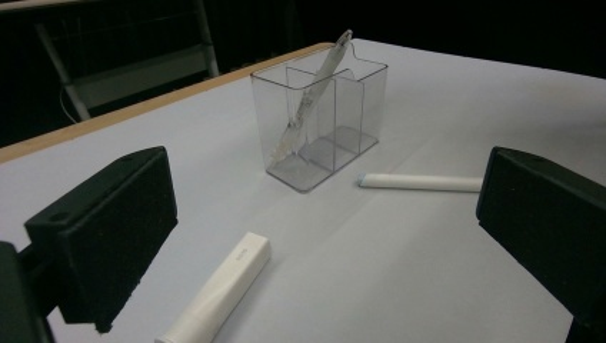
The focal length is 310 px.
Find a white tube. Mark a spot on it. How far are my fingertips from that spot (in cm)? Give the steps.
Where the fingertips would meet: pixel (331, 189), depth ≈ 11.2 cm
White tube: pixel (195, 329), depth ≈ 16.9 cm
Forward = object depth - fingertip depth = 16.9 - 11.2 = 5.7 cm
Right of the fingertips ≈ -6.9 cm
Down from the fingertips ≈ 8.1 cm
Straight-line distance = √(forward² + right² + down²) = √(5.7² + (-6.9)² + 8.1²) = 12.1 cm
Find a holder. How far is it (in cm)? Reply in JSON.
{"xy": [342, 126], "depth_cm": 28.6}
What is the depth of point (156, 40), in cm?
165.0
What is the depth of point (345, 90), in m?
0.265
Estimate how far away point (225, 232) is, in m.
0.256
